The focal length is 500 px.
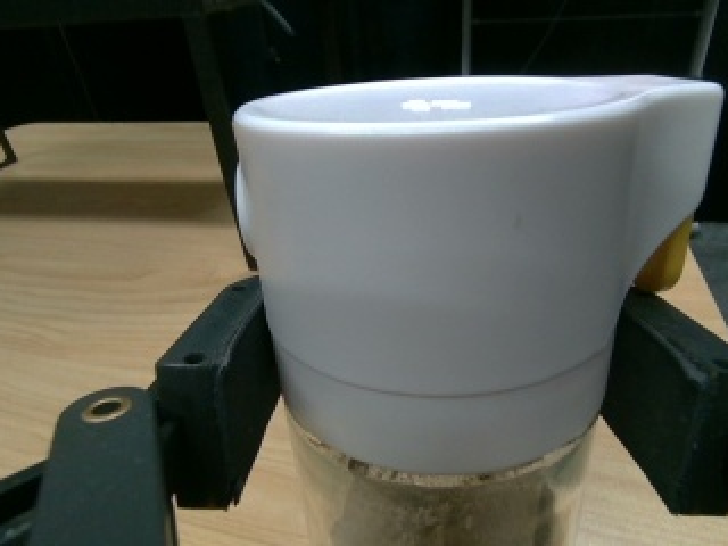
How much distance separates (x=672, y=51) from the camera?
51.52 inches

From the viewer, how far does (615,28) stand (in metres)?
1.345

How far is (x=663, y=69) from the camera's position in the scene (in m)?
1.342

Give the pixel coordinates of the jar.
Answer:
(456,262)

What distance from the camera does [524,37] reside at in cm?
146.7

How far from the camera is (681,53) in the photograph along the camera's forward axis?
130.1cm
